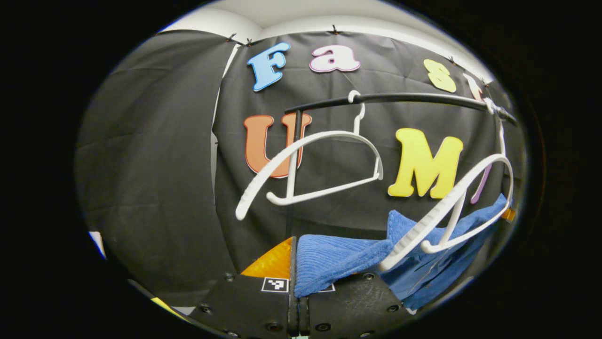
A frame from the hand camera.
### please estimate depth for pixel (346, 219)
20.9 inches

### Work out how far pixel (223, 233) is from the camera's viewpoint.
28.3 inches

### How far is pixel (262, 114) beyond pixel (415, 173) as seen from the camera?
5.4 inches

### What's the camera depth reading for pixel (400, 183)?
18.3 inches

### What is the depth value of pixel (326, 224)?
21.8 inches

